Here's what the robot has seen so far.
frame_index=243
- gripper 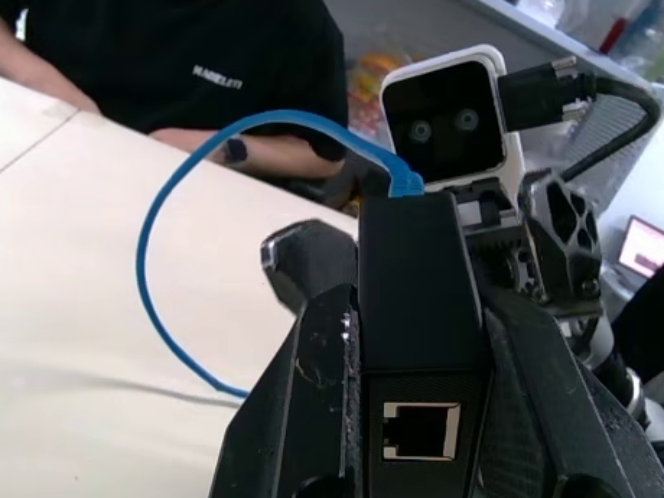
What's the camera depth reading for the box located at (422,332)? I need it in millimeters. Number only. 80
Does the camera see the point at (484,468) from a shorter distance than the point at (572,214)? yes
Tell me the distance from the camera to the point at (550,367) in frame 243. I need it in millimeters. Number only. 67
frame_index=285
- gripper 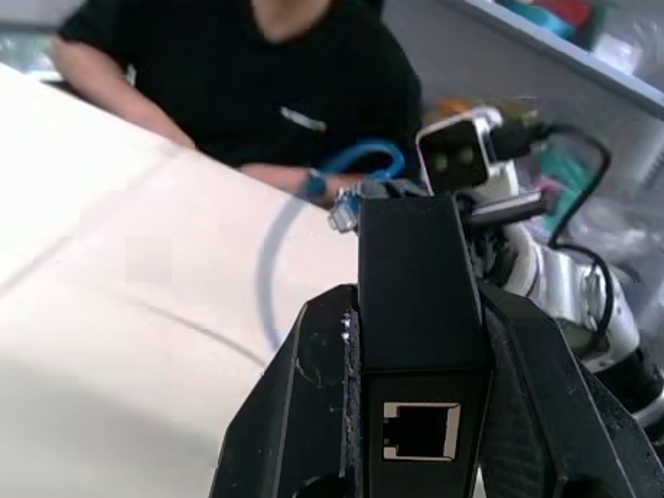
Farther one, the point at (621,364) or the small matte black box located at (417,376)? point at (621,364)
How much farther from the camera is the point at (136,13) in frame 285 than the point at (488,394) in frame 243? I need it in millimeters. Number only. 784
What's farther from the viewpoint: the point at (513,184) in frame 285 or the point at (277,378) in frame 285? point at (513,184) in frame 285
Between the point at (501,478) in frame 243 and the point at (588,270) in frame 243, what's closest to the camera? point at (501,478) in frame 243
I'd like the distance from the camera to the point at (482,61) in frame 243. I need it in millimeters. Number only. 198
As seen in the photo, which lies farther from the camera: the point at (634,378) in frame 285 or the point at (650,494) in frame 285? point at (634,378) in frame 285
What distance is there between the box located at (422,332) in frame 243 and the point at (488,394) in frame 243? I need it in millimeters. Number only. 12
